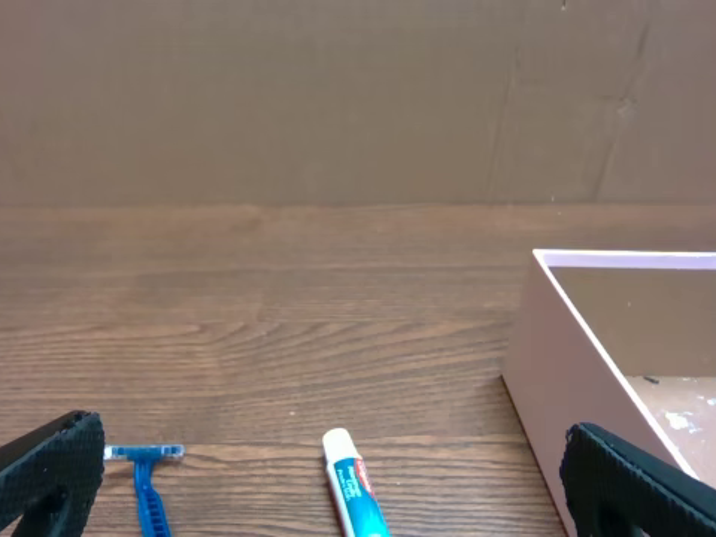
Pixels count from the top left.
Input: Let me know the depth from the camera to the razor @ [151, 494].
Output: 25.0 cm.
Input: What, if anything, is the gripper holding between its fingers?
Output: The gripper is not holding anything.
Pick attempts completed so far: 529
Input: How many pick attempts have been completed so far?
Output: So far, 529 pick attempts have been completed.
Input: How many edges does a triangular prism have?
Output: A triangular prism has nine edges.
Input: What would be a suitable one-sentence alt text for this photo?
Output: A blue razor and a toothpaste tube lie on a table beside an open box, with two black gripper fingers in view.
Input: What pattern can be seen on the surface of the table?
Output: Brown wood grain
